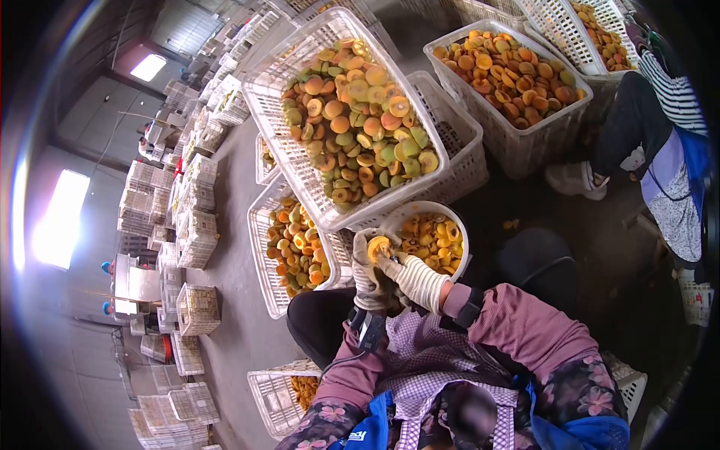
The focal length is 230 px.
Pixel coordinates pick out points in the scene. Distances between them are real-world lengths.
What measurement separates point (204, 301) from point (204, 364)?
38.33 inches

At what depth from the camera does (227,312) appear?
54.70 inches

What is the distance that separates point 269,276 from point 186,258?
1.522 m

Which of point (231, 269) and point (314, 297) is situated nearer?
point (314, 297)

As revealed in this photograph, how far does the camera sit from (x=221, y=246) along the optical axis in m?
1.681

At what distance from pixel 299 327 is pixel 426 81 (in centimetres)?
80.4

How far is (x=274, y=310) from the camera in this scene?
74.0cm

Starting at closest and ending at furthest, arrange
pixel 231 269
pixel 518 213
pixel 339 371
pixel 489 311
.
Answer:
pixel 489 311 → pixel 339 371 → pixel 518 213 → pixel 231 269

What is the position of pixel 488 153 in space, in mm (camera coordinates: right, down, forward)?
(452, -294, 760)

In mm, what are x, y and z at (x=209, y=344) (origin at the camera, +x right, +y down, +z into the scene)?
(-1503, 1064, 1564)

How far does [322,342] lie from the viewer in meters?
0.460

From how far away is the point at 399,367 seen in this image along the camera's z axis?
41.2 cm

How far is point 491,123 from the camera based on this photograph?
1.824 ft

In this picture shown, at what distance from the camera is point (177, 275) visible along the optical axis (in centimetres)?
226.7

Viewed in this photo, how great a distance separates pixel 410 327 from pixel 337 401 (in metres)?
0.254

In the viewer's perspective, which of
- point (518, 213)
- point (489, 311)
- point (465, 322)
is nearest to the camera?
point (489, 311)

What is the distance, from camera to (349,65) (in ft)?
1.642

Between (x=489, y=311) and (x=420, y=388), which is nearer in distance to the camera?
(x=489, y=311)

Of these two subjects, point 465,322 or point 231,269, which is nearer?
point 465,322

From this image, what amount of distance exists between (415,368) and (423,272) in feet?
0.687

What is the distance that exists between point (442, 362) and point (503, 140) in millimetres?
607

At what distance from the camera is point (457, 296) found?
11.83 inches

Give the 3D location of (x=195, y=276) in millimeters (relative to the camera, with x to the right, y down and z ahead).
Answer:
(-1889, 494, 1934)
